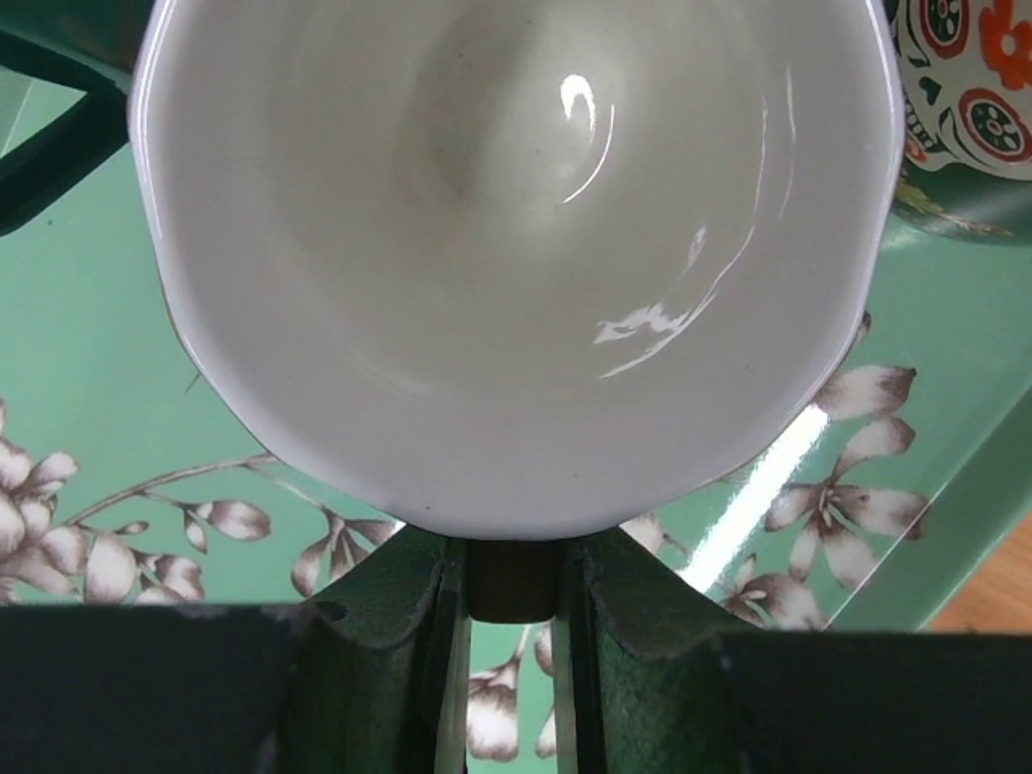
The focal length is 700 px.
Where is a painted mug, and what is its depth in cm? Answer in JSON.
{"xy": [1027, 121], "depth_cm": 10.3}
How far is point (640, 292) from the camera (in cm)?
10.1
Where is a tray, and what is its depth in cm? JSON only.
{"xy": [4, 370], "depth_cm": 22.2}
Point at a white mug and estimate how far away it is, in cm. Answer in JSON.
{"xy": [503, 258], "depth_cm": 10.8}
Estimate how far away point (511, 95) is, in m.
0.11
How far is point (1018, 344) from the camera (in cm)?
18.3
